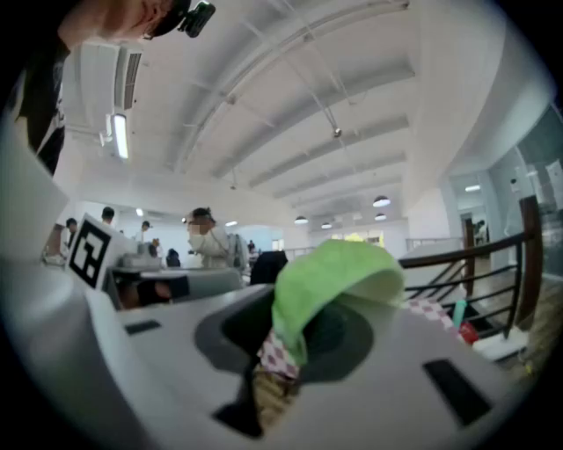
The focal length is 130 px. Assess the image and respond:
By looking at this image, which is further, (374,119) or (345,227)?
(345,227)

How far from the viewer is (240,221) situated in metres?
5.162

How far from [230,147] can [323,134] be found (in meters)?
2.497

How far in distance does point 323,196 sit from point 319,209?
2.565 feet

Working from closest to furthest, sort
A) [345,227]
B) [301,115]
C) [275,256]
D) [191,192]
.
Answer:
[275,256] → [301,115] → [191,192] → [345,227]

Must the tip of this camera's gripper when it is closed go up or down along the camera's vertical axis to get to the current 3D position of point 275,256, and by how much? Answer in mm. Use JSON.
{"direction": "down", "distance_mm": 280}

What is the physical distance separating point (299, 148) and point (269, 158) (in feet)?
3.345

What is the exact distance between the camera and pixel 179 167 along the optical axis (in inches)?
126.57

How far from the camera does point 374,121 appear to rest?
2.421 m

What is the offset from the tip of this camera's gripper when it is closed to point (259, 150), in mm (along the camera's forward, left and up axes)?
(3137, 647, 1968)

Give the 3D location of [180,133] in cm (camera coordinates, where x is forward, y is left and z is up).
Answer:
(223.5, 235.8, 205.4)

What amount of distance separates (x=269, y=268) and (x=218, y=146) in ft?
11.292

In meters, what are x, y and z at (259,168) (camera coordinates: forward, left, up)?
(4.514, 0.850, 1.949)

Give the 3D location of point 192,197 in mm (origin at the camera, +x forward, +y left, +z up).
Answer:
(3951, 3111, 861)

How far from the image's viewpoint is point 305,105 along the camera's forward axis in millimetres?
2157

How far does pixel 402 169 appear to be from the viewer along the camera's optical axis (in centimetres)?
392.3

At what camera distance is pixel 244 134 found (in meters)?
2.801

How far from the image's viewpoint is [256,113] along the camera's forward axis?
2.242 metres

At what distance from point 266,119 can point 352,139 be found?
235.0cm

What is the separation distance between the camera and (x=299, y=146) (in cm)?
351.8

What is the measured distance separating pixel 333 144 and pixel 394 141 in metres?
1.876

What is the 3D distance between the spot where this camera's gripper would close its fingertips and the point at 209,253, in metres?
1.286

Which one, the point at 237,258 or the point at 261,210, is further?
the point at 261,210

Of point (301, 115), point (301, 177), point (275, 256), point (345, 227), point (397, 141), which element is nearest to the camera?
point (275, 256)

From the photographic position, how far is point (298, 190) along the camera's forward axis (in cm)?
590.2

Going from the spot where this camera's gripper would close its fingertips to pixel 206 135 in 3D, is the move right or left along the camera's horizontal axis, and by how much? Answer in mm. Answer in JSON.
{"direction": "left", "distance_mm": 1642}

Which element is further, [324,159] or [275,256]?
[324,159]
